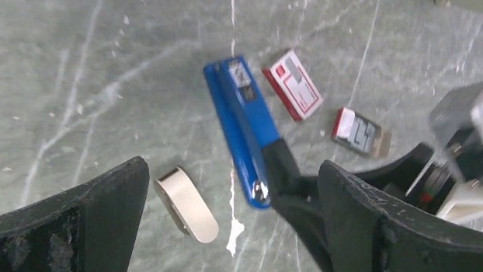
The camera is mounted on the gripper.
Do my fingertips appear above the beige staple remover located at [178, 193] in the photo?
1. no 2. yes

2. yes

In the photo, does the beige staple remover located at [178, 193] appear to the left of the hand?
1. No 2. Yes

2. Yes

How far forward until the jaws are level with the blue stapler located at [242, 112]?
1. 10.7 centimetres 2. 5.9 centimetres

1. 10.7 centimetres

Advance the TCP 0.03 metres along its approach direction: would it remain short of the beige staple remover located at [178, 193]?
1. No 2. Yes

2. Yes

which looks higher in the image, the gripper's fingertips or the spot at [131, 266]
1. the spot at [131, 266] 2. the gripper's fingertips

2. the gripper's fingertips

